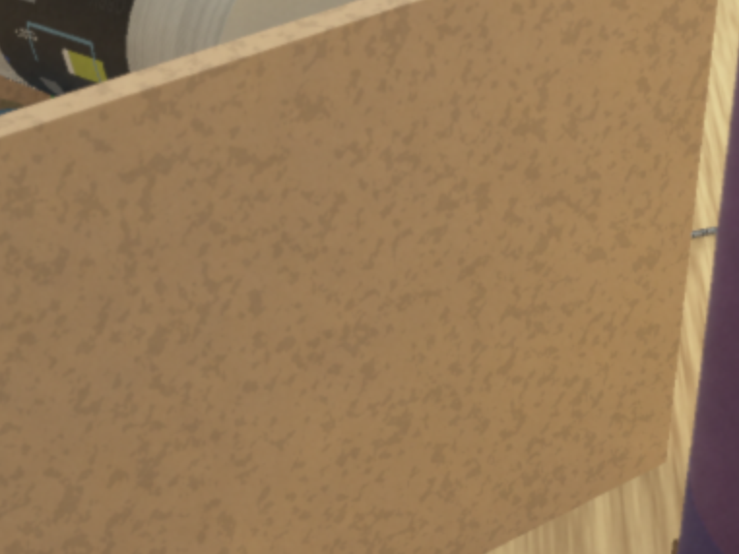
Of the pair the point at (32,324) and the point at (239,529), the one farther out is the point at (239,529).
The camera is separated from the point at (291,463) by forty-six centimetres.
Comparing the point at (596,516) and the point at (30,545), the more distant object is the point at (596,516).
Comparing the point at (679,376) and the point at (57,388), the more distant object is the point at (679,376).
